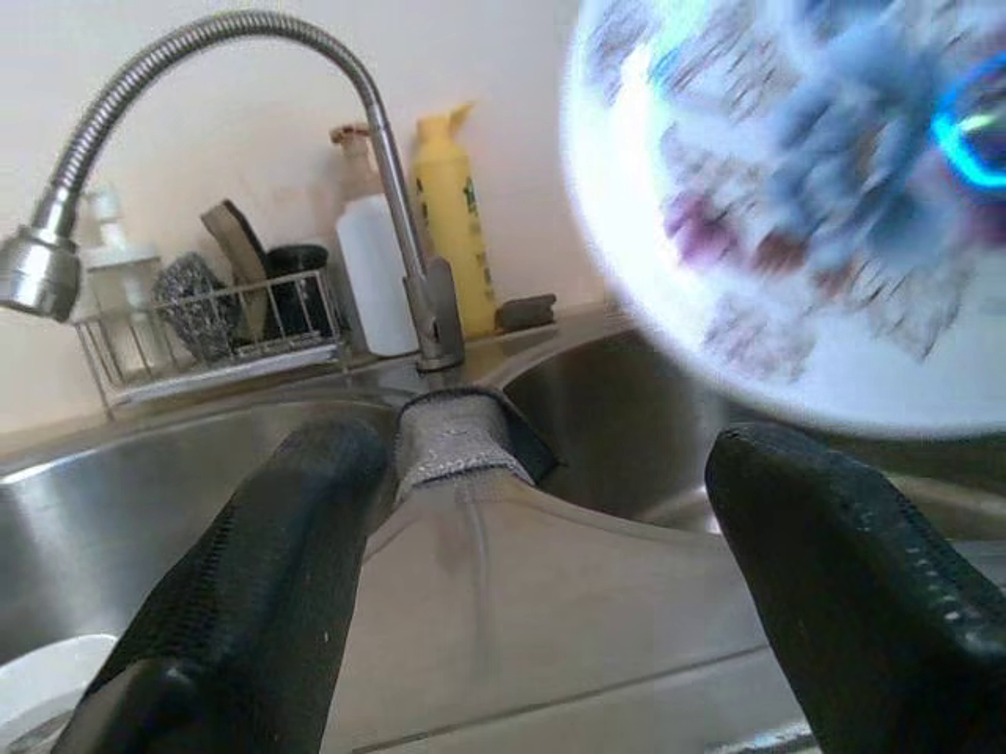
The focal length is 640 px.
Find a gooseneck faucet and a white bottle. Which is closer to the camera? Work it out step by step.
Gooseneck faucet: at (40, 266), depth ≈ 32.3 cm
White bottle: at (365, 228), depth ≈ 52.2 cm
Compare the depths: 32.3 < 52.2
Answer: gooseneck faucet
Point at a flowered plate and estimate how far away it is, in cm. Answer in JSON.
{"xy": [739, 132], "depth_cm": 22.4}
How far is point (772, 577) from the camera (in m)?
0.08
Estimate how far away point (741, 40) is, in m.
0.22
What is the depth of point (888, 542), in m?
0.06
